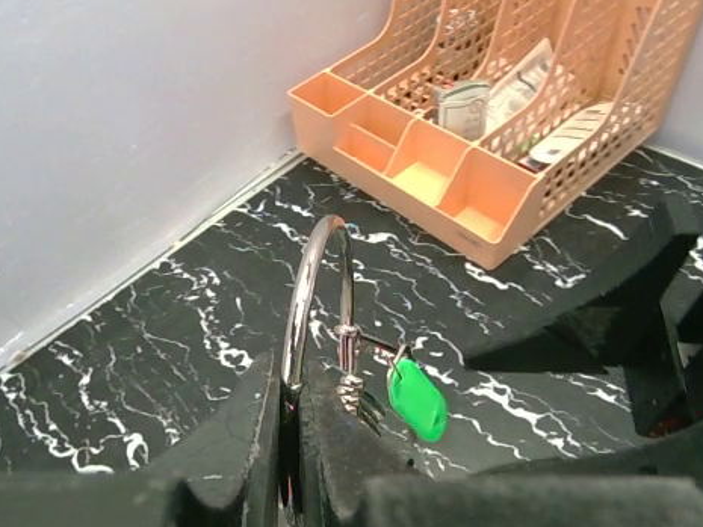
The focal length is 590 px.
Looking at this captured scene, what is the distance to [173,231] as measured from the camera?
2.347 feet

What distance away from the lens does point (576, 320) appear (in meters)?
0.274

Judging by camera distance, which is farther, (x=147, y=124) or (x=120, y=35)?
(x=147, y=124)

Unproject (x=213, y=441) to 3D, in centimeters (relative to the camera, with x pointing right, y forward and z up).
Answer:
(-2.1, 8.6, -2.7)

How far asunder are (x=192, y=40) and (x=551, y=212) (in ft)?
1.421

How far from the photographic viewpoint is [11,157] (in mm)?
547

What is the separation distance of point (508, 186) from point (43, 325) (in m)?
0.530

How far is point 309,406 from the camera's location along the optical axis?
10.6 centimetres

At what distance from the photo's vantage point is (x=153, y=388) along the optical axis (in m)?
0.576

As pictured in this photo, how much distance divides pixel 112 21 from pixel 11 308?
12.53 inches

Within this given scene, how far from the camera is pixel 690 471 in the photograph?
7.85 inches

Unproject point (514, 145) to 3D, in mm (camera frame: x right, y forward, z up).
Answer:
(184, 698, 133)

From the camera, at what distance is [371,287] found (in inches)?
25.25

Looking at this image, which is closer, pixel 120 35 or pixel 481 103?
pixel 120 35

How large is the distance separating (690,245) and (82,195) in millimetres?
569

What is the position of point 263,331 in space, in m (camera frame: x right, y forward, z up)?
(-0.092, 0.614, -0.071)

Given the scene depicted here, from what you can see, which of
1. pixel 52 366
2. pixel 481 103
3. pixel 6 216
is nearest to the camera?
pixel 6 216

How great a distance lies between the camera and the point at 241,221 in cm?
72.8

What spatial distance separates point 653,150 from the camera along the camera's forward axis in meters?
0.755

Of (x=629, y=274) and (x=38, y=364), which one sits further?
(x=38, y=364)

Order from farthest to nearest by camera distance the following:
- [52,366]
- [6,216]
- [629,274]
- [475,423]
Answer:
1. [52,366]
2. [6,216]
3. [475,423]
4. [629,274]

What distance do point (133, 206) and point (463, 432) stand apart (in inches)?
17.17

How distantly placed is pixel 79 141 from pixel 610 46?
2.011 feet
